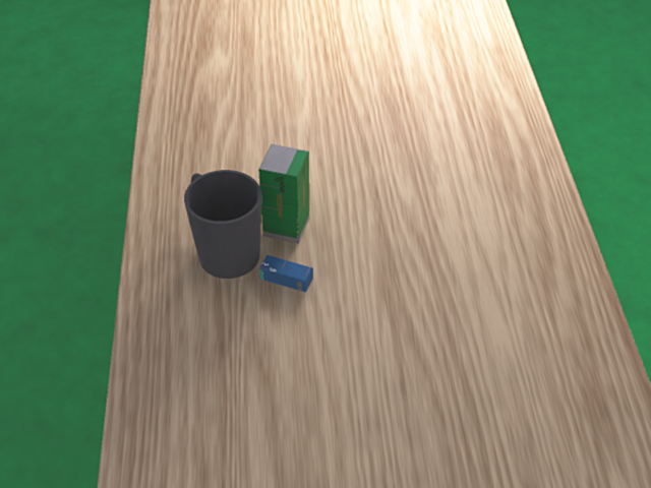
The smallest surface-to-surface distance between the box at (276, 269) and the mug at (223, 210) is 11 millimeters.
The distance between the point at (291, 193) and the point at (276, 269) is 89 millimeters.
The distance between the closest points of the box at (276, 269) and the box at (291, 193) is 43 millimeters.
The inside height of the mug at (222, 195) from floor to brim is 93 millimeters.
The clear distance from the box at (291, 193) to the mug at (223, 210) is 7 millimeters.
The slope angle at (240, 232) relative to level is 86°.
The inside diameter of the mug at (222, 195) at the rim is 79 millimeters.
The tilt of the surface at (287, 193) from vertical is 0°.
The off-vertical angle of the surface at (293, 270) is 89°.
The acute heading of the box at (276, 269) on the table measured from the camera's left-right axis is 21°.
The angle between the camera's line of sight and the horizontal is 47°.
